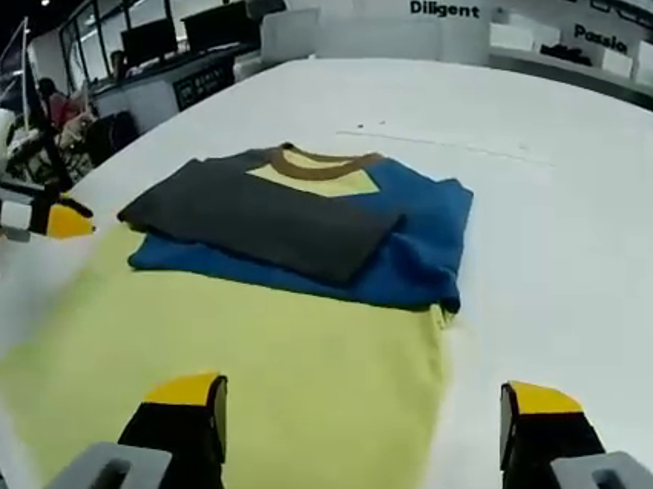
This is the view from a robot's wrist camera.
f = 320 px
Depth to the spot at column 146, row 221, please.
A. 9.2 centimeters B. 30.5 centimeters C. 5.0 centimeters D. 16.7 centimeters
B
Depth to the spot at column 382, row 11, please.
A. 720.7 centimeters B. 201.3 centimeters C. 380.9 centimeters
B
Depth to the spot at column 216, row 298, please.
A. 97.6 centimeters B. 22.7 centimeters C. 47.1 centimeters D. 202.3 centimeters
B
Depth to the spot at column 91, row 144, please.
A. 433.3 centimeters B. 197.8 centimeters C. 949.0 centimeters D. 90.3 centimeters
B
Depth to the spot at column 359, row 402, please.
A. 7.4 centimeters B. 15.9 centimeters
B
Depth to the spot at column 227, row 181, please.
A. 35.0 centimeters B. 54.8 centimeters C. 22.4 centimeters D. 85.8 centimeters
A
